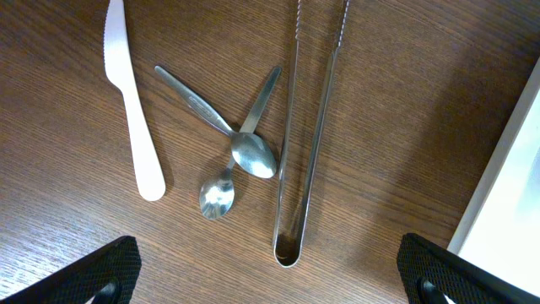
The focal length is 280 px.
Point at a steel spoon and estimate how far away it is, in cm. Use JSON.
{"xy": [251, 152], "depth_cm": 22.0}
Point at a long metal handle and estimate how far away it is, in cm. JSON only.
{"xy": [203, 109], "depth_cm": 22.9}
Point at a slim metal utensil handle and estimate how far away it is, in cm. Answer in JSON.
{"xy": [288, 261], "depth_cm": 22.9}
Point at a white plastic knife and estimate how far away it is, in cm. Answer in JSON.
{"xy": [119, 70], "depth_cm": 22.6}
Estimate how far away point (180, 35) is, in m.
0.232
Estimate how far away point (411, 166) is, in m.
0.235
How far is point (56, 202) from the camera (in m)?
0.225
